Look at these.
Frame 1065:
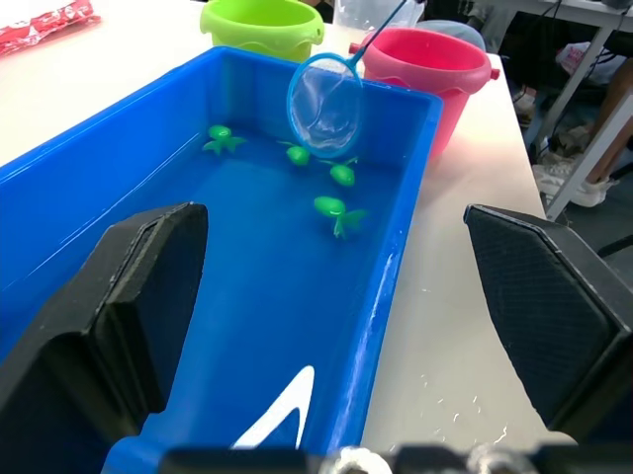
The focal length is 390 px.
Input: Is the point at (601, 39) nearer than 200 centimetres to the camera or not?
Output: yes
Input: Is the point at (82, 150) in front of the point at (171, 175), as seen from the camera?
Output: yes
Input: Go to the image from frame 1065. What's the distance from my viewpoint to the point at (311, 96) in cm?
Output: 29.5
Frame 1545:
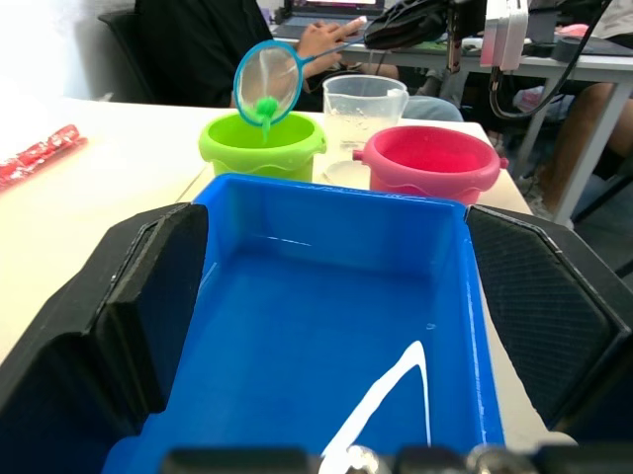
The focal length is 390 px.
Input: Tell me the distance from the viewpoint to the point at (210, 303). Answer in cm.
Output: 28.3
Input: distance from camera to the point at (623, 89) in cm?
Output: 96.6
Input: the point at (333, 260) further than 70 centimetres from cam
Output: no
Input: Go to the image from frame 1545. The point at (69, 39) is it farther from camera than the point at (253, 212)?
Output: yes
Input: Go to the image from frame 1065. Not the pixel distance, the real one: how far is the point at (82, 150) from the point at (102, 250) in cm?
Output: 18.2
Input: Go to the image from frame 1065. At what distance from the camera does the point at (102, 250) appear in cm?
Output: 6.5
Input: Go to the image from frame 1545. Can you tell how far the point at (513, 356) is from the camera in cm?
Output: 7.8
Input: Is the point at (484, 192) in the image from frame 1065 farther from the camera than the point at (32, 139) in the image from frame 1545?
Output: no
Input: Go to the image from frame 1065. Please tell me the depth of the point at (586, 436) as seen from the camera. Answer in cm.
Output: 6.3
